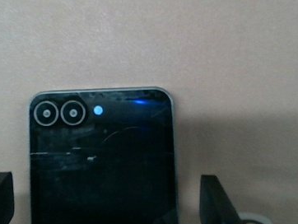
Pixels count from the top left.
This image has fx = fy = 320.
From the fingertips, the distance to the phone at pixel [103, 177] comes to 0.014 meters.
